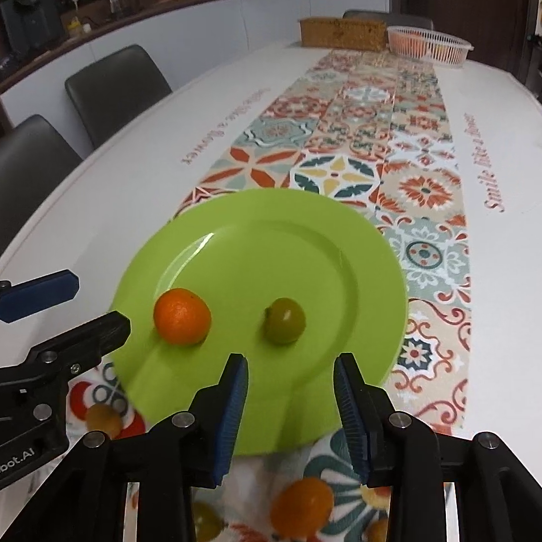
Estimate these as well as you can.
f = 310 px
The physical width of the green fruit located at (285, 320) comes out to 0.025 m.
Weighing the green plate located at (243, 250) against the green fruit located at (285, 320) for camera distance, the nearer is the green fruit.
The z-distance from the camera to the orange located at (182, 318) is 0.188 m.
